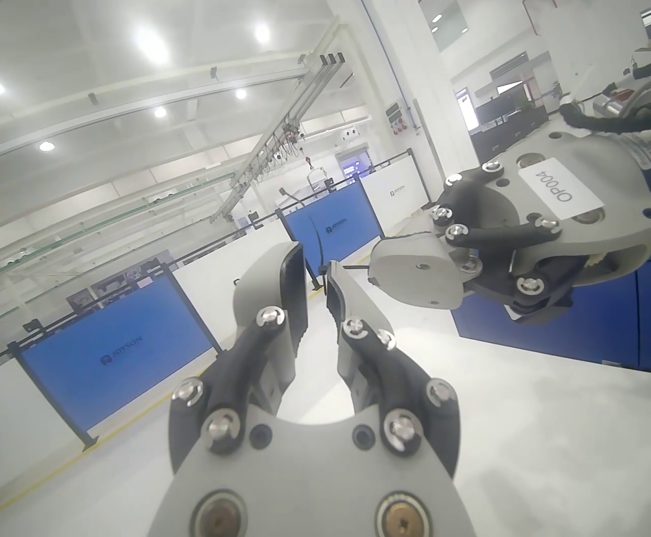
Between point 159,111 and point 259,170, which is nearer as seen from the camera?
point 159,111

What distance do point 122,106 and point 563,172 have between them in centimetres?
547.9

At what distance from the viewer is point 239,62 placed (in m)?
3.925

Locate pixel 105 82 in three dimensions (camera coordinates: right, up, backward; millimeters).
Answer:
(-3365, 2966, -3531)

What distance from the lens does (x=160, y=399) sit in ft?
7.827

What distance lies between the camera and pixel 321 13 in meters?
4.031

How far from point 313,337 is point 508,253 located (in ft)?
7.073

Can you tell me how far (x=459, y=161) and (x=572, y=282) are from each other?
16.755 ft

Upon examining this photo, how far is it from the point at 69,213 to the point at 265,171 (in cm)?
473.3

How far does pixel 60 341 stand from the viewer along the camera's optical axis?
209.0 centimetres

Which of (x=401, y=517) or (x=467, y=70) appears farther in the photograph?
(x=467, y=70)

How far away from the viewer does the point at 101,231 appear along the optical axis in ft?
17.968

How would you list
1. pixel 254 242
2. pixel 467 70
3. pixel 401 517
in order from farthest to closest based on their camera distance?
pixel 467 70, pixel 254 242, pixel 401 517

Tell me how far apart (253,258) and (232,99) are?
13.639 ft

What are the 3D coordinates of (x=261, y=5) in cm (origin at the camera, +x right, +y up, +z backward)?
(-87.2, 419.6, -357.8)

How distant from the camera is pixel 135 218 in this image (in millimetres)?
5833

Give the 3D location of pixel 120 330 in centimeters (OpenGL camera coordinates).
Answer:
(-193.1, -61.5, -231.8)

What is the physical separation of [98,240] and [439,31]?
10165 millimetres

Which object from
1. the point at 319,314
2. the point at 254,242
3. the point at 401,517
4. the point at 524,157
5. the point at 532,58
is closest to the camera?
the point at 401,517

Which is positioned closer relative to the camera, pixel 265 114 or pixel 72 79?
pixel 72 79

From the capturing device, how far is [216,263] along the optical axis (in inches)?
109.00

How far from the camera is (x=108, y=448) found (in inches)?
76.34

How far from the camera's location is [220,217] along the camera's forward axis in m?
7.734
